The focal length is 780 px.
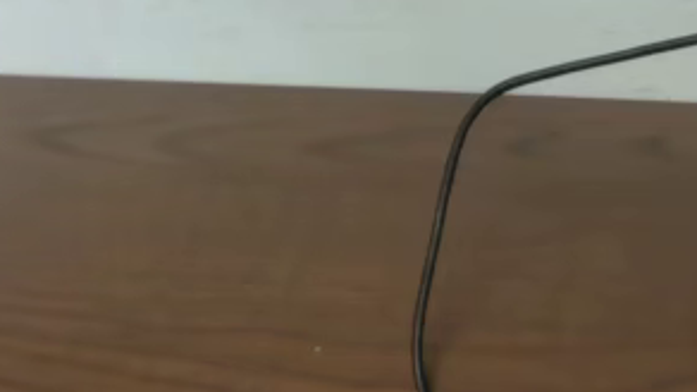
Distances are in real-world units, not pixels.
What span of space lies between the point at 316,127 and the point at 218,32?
118mm

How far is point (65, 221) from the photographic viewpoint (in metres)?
0.486

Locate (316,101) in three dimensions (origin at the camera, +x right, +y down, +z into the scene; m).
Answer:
(-0.022, -0.072, 0.610)

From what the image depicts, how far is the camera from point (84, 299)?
415 millimetres

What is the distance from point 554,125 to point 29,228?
0.340m

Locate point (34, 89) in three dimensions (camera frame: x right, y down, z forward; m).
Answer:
(-0.240, -0.082, 0.660)

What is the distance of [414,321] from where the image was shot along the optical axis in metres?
0.362

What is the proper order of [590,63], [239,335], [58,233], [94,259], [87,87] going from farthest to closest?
[87,87]
[590,63]
[58,233]
[94,259]
[239,335]

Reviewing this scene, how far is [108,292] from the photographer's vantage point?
16.49 inches

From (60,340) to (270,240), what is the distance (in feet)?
0.378

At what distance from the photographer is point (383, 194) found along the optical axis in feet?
1.569

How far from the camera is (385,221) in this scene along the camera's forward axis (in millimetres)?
453

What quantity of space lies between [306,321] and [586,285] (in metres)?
0.141

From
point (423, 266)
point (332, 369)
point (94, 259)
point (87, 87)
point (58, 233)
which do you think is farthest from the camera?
point (87, 87)

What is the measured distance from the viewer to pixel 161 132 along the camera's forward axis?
22.95 inches

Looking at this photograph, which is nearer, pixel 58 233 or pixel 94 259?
pixel 94 259

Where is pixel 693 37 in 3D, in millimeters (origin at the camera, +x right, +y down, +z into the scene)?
(249, -116, 530)

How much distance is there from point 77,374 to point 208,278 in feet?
0.262

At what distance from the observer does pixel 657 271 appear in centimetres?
38.7

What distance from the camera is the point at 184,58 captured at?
635 millimetres

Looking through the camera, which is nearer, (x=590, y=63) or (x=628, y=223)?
(x=628, y=223)

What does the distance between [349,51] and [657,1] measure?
9.25 inches

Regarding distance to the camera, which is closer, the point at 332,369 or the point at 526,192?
the point at 332,369
